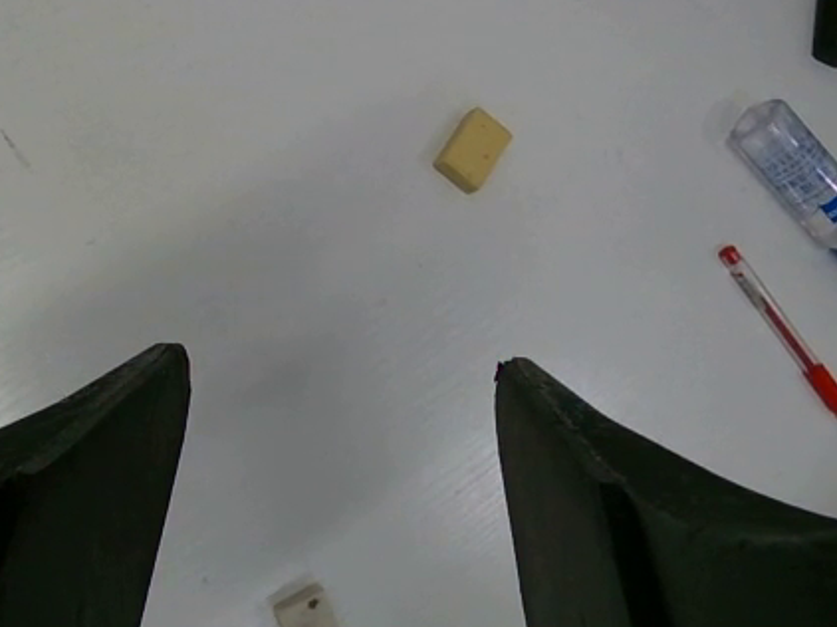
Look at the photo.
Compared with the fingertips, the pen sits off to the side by 247 mm right.
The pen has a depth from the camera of 415 mm.
